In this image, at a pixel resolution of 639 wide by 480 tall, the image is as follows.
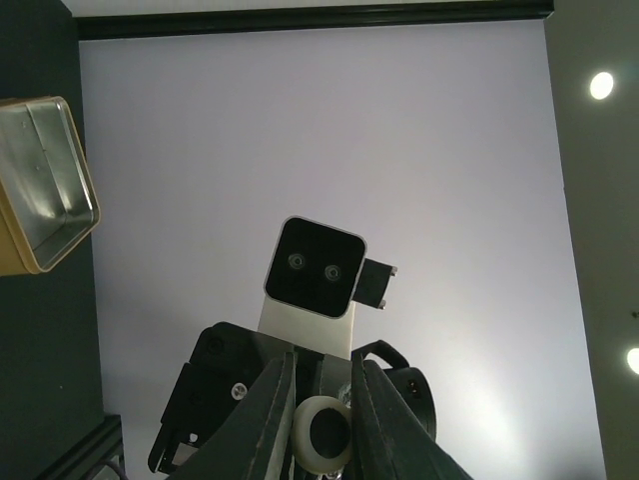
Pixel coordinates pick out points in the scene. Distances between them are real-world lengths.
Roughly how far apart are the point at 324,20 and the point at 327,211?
378mm

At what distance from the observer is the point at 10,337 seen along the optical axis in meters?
0.46

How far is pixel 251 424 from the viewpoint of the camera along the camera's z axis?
0.06m

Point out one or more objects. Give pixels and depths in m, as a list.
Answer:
- cream-white pawn [321,433]: 0.084 m
- gold tin [40,190]: 0.539 m

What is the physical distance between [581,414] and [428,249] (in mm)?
461

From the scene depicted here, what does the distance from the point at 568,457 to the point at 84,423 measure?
0.90 meters

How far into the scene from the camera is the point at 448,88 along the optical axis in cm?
80.0

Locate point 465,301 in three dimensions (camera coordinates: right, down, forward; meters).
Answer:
(0.288, 0.118, 0.776)

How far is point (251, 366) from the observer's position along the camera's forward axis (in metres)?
0.16

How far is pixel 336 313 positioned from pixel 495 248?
0.69 m

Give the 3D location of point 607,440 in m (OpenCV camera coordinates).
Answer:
(0.567, 0.392, 0.768)

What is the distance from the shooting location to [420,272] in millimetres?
773

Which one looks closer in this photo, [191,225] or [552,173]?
[191,225]

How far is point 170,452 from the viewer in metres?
0.16

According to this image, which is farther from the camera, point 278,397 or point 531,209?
point 531,209

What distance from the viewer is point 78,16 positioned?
28.30 inches

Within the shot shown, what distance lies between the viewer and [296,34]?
0.78m

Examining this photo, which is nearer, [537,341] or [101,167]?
[101,167]
